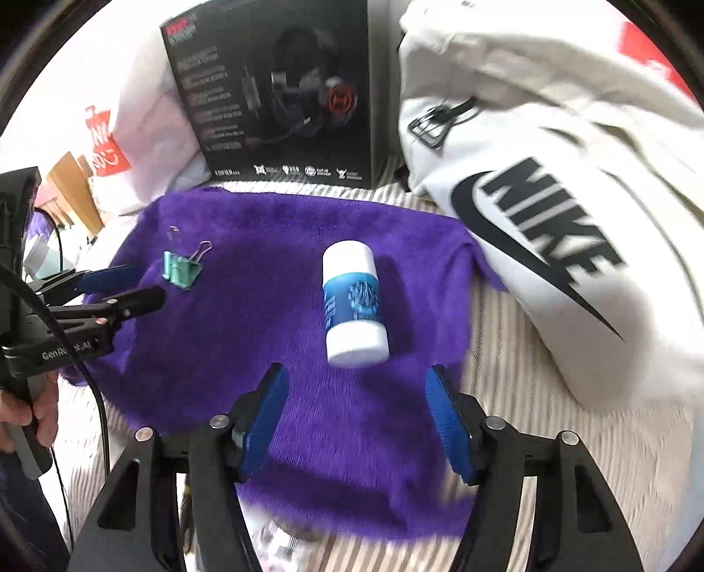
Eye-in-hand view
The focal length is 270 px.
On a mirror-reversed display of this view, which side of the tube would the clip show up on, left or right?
Right
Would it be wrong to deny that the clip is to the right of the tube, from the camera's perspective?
No
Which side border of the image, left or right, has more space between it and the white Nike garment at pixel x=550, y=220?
Left
